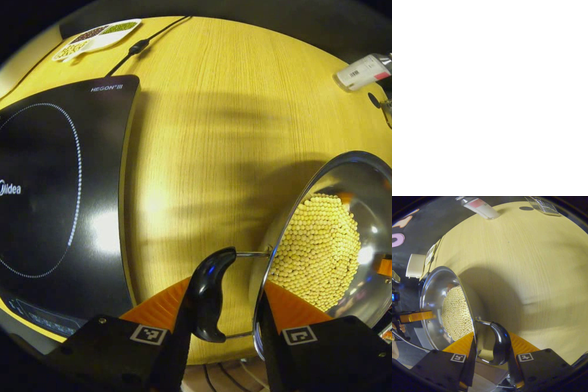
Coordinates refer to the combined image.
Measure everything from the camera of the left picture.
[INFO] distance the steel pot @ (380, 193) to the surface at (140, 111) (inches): 12.5
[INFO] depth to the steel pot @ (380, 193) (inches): 6.0
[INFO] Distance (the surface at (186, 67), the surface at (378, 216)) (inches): 14.0
